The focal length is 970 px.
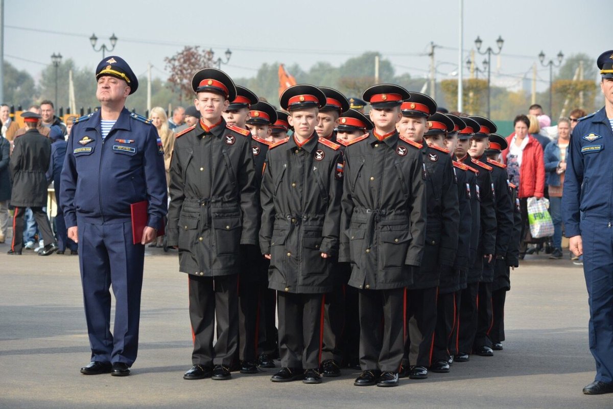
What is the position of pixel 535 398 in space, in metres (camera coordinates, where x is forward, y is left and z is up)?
(6.66, -1.58, -1.33)

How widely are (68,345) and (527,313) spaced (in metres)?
5.18

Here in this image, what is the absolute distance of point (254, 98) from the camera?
27.1 ft

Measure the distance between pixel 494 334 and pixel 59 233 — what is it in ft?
29.5

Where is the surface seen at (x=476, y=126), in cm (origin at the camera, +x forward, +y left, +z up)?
(901, -159, 73)

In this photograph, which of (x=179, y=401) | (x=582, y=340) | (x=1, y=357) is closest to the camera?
(x=179, y=401)

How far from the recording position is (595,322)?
271 inches

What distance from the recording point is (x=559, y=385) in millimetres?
7121

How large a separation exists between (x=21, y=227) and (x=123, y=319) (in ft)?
29.3

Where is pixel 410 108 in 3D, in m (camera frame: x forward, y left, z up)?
(7.57, -0.81, 0.75)

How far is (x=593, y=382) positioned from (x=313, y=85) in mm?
2988

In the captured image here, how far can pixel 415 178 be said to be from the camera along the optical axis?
278 inches

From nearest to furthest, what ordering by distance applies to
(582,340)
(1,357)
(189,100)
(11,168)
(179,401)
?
(179,401), (1,357), (582,340), (11,168), (189,100)

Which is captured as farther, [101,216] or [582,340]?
[582,340]

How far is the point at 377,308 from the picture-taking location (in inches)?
285

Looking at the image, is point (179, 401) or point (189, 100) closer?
point (179, 401)

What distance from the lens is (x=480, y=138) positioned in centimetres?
924

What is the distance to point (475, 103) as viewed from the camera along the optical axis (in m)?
53.6

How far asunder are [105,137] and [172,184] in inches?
24.1

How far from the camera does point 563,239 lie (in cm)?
1783

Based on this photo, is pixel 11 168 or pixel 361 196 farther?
pixel 11 168

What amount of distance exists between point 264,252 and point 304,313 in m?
0.56

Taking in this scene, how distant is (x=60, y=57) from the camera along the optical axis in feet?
177
